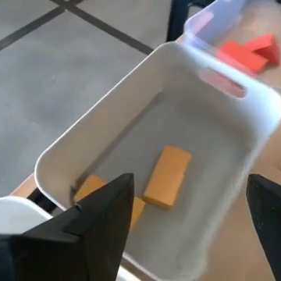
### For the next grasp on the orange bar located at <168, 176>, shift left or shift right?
Left

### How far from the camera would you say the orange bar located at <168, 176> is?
0.257 m

